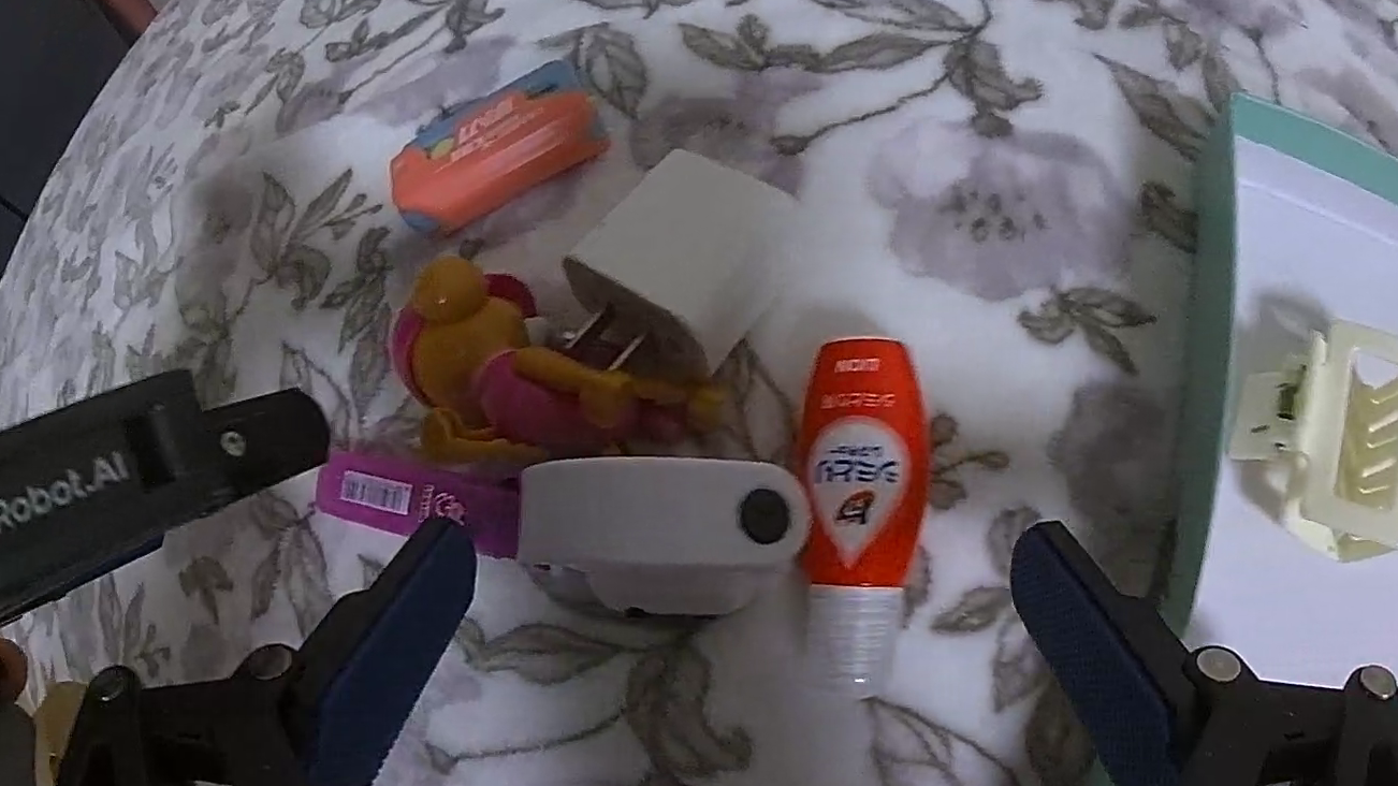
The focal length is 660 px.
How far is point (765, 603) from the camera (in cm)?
13.9
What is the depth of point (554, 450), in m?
0.134
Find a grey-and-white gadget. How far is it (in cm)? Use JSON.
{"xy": [661, 523], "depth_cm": 10.6}
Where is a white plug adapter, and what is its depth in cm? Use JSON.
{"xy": [694, 261], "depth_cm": 14.3}
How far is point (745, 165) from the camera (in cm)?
18.5
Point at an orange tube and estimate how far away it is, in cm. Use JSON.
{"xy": [859, 465], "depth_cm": 12.8}
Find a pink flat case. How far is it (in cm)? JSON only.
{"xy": [403, 496], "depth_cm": 15.3}
